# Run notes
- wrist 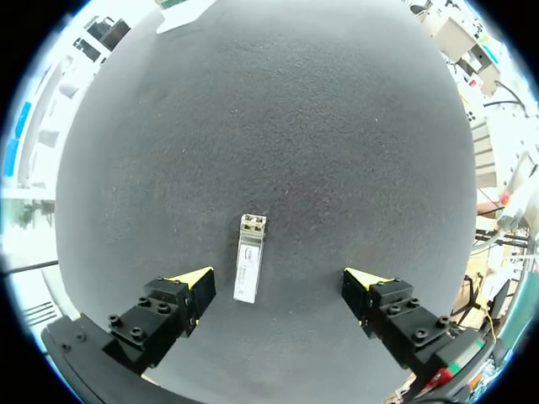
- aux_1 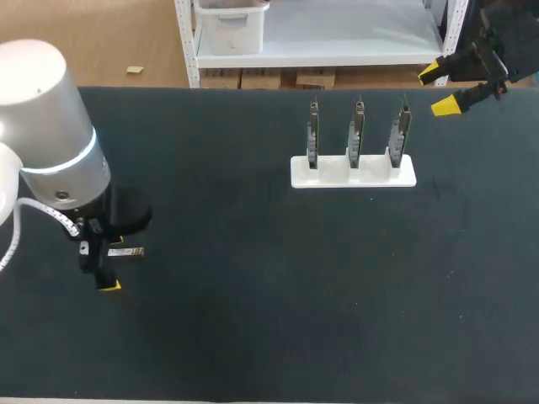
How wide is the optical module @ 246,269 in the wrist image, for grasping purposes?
about 0.014 m

